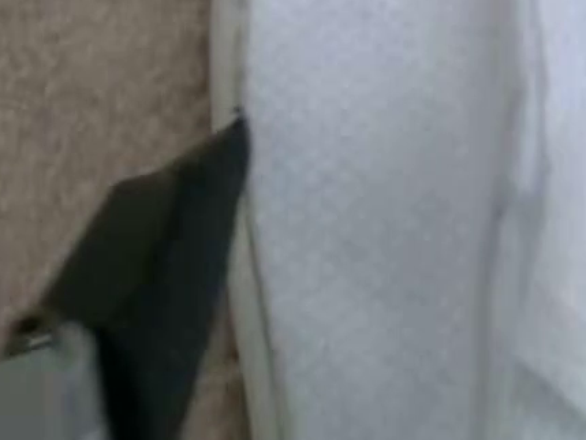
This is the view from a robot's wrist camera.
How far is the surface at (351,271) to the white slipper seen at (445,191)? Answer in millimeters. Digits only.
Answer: 25
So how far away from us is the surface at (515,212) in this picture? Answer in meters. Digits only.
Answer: 0.140
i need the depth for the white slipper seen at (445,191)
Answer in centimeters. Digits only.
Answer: 14.5
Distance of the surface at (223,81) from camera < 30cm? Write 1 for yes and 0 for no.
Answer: 1
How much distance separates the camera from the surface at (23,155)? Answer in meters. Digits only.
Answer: 0.150
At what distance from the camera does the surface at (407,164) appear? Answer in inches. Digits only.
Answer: 5.8
